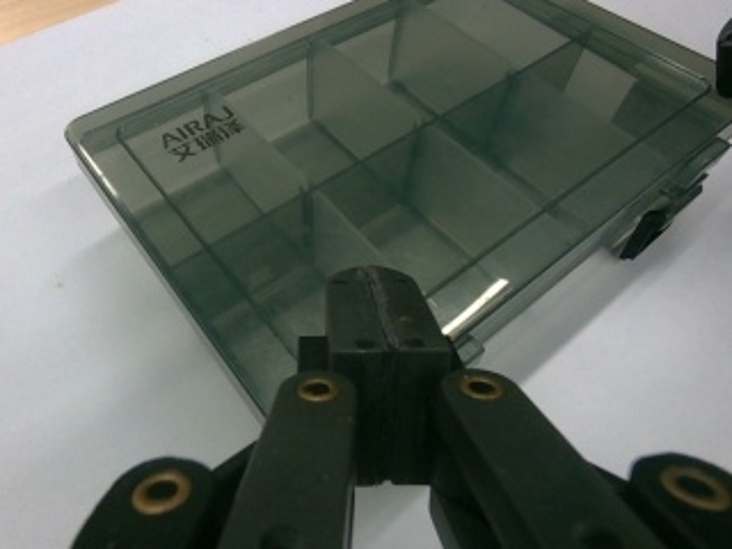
Looking through the camera, the spot at (442, 200) is about 183 mm away.
Comparing how far the spot at (323, 145) and the spot at (145, 442) are from the camera, the farther is the spot at (323, 145).
The depth at the spot at (58, 33) is 254 mm.
Seen from the camera, the spot at (209, 282) lies at a depth of 132 mm.
The camera sees the spot at (49, 229) at a depth of 186 mm.
The depth of the spot at (543, 337) is 177 mm.
